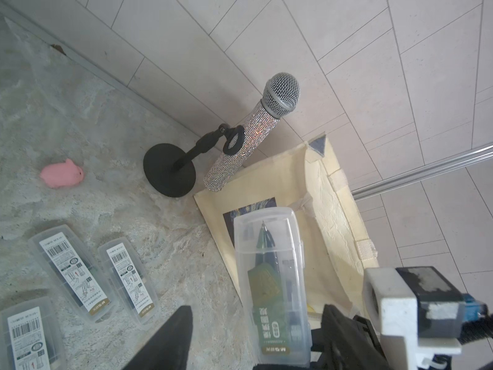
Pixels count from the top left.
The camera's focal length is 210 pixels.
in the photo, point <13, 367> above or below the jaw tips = below
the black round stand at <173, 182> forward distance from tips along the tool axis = 33.0 centimeters
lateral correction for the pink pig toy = left
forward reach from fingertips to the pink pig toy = 20.3 centimeters
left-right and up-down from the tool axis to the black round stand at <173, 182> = left: 17.6 centimeters, then down: 8.6 centimeters
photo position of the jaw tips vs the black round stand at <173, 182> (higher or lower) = lower
